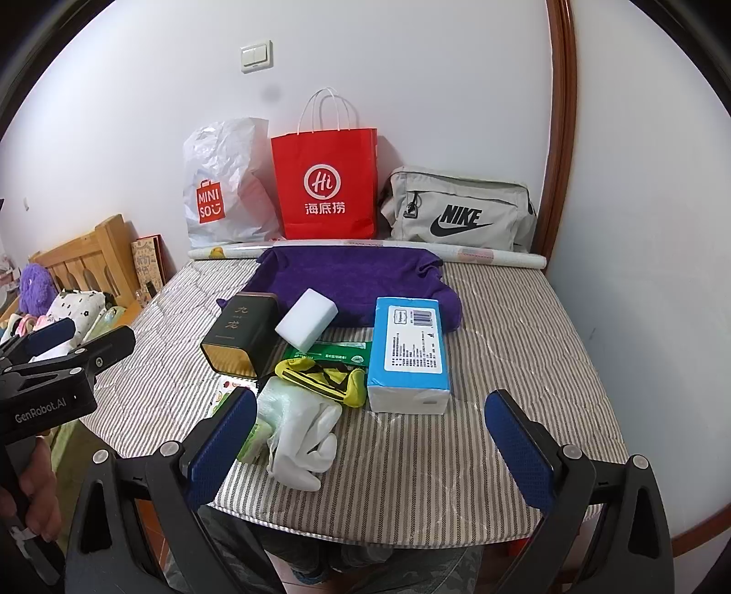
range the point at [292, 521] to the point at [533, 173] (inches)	35
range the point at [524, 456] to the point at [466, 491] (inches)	9
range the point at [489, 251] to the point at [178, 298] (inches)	27
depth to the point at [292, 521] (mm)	218
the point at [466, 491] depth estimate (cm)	24
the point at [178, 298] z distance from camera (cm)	51
